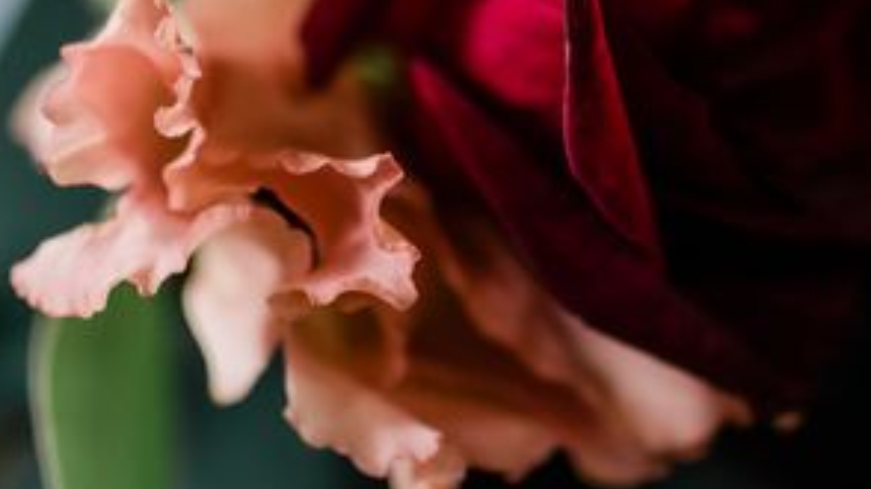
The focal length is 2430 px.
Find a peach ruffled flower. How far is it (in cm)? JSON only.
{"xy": [327, 259], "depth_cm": 15.9}
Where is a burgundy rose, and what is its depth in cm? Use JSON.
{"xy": [673, 28], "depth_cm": 16.6}
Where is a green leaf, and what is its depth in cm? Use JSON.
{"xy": [108, 469], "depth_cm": 18.7}
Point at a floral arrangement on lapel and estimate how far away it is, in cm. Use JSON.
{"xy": [484, 34], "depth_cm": 16.9}
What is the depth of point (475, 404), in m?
0.168
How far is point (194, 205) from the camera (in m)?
0.154
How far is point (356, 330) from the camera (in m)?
0.166
